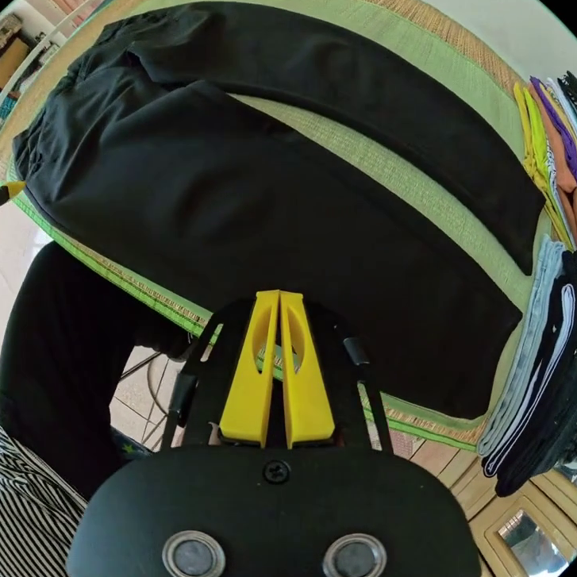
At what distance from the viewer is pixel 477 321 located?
0.848 ft

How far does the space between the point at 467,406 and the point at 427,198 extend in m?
0.329

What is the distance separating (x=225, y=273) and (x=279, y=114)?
0.753 ft

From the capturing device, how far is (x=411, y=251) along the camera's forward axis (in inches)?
9.99

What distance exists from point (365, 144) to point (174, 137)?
25.4 cm

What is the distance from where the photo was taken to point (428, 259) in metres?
0.255

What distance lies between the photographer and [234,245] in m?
0.242

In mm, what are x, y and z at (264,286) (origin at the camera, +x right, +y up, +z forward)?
(-26, 3, 245)

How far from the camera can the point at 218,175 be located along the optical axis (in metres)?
0.237

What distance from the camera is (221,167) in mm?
237

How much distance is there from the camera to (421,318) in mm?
255

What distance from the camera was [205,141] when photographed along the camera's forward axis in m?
0.237

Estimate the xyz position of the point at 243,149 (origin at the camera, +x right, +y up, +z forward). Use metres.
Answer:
(-0.053, 0.170, 0.240)

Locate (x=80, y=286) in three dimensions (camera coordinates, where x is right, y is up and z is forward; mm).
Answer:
(-311, 7, 246)

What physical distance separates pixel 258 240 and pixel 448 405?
14.30 inches

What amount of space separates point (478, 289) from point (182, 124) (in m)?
0.475

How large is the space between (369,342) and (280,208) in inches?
7.40

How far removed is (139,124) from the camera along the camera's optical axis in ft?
0.735
